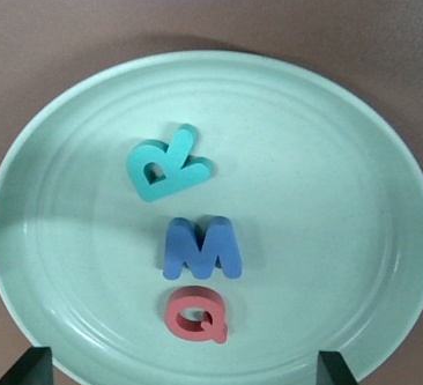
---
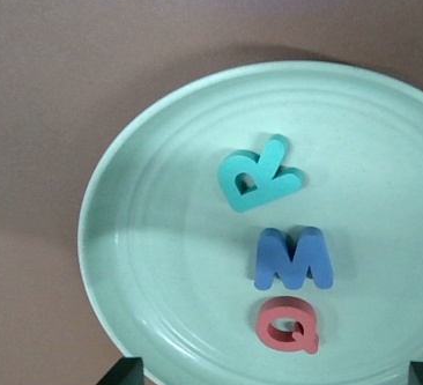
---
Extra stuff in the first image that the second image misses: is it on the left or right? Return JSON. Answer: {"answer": "right"}
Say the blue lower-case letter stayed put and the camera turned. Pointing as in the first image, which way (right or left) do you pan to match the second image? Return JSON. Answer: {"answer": "left"}
